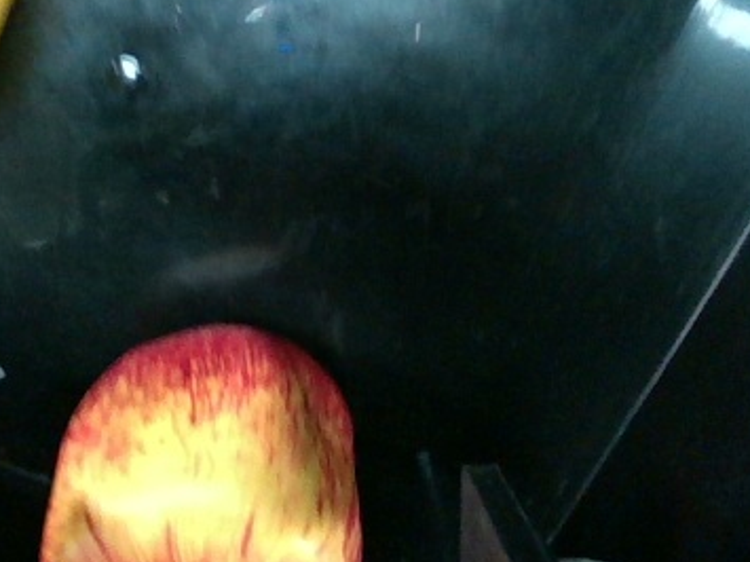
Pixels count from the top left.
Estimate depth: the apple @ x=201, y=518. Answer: 14.3 cm
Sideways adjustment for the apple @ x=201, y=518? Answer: 0.3 cm to the left
